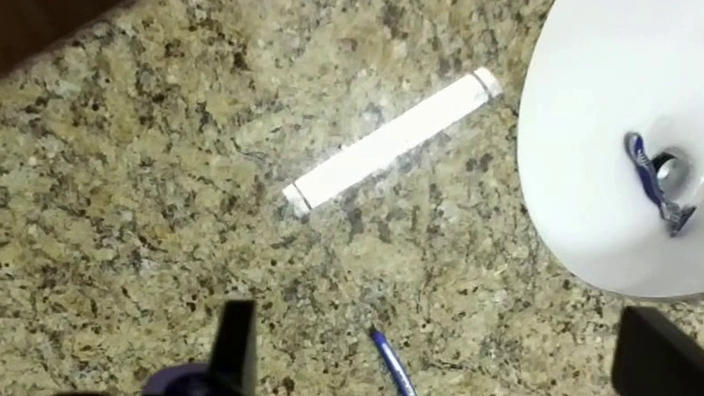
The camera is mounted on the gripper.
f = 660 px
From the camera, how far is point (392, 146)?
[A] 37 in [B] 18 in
[B] 18 in
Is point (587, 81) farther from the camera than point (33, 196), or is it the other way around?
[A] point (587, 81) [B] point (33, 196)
[A] point (587, 81)
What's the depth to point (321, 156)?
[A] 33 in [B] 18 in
[B] 18 in
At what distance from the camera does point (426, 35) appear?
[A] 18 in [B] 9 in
[A] 18 in
